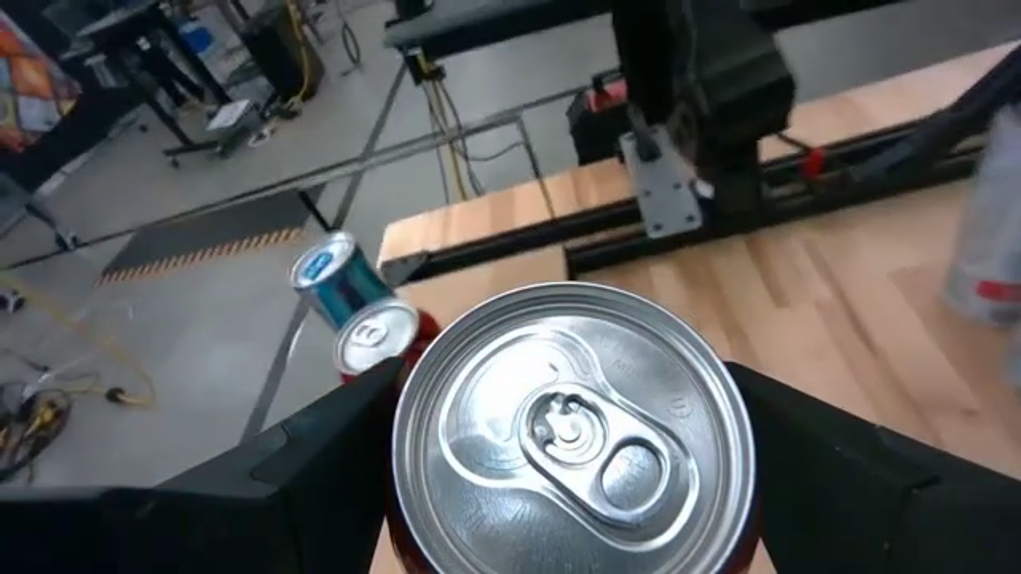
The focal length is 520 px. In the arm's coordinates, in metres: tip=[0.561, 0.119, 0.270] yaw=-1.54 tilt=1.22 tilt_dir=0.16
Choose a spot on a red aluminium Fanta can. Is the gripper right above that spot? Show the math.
Red aluminium Fanta can: at (576, 431)
Going straight down, the gripper lands at: (562, 381)
Error right in the image ≈ 0.006 m
Error up in the image ≈ -0.024 m
Image right, in the arm's axes = (cos(yaw), sin(yaw)) = (cos(-1.54), sin(-1.54)) = (0.031, -1.000)
Image up, in the arm's axes = (-sin(yaw), cos(yaw)) = (1.000, 0.031)
Move = error right × image right + error up × image up = 0.006 × (0.031, -1.000) + (-0.024) × (1.000, 0.031) = (-0.024, -0.007) m
Target = tip + move = (0.561, 0.119) + (-0.024, -0.007) = (0.537, 0.112) m
Length of the move = √((-0.024)² + (-0.007)²) = 0.025 m
Lined up (within 0.02 m)? 0.025 ≥ 0.02, so no
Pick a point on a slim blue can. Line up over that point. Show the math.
Slim blue can: at (332, 275)
Going straight down, the gripper lands at: (562, 381)
Error right in the image ≈ -0.165 m
Error up in the image ≈ 0.190 m
Image right, in the arm's axes = (cos(yaw), sin(yaw)) = (cos(-1.54), sin(-1.54)) = (0.031, -1.000)
Image up, in the arm's axes = (-sin(yaw), cos(yaw)) = (1.000, 0.031)
Move = error right × image right + error up × image up = -0.165 × (0.031, -1.000) + 0.190 × (1.000, 0.031) = (0.185, 0.171) m
Target = tip + move = (0.561, 0.119) + (0.185, 0.171) = (0.746, 0.290) m
Length of the move = √(0.185² + 0.171²) = 0.252 m
Already lined up (within 0.02 m)? 0.252 ≥ 0.02, so no
